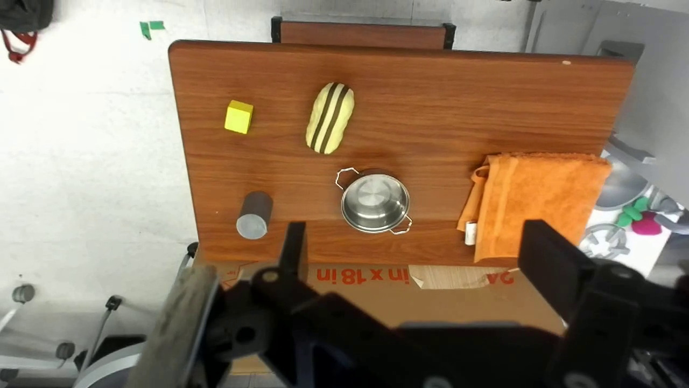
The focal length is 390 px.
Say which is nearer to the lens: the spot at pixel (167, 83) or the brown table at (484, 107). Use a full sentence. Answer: In the depth comparison of the spot at pixel (167, 83) and the brown table at (484, 107), the closer one is the brown table at (484, 107).
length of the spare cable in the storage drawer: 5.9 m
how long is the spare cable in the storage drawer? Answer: 5.9 m
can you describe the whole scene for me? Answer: a brown wooden tabletop is seen from above, holding a yellow block, a striped yellow object, a grey cylinder, a small metal pan with two handles and a folded orange cloth. a cardboard box sits along the near side of the table, partly hidden by dark robot parts. the floor around it is pale, and there's some grey furniture and clutter on the right.
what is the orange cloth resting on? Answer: the brown wooden table
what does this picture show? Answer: a wooden table seen from above with a few small objects and an orange cloth on it, with dark gripper parts at the bottom edge.
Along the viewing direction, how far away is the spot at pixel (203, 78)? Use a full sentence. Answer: Measured from the camera, the spot at pixel (203, 78) is 0.511 m away.
